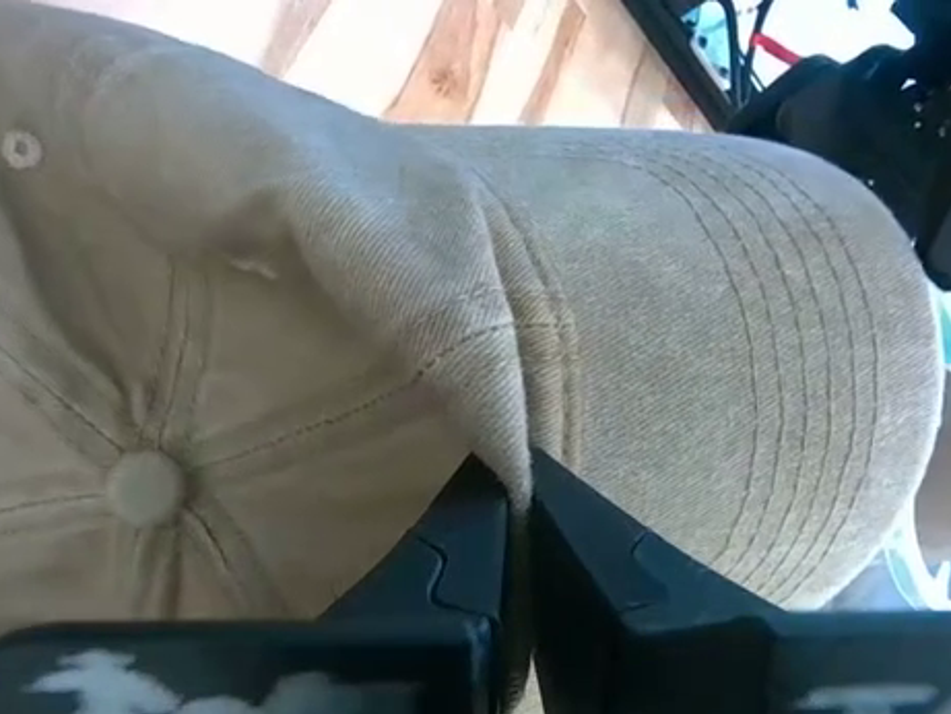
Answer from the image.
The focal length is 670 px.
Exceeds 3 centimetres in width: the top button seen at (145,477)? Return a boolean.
false
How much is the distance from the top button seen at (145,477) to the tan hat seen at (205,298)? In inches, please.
About 1.6 inches.
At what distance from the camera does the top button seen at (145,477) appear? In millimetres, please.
Roughly 137 millimetres from the viewpoint.
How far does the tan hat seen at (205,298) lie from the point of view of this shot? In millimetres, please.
Estimated at 129 millimetres.
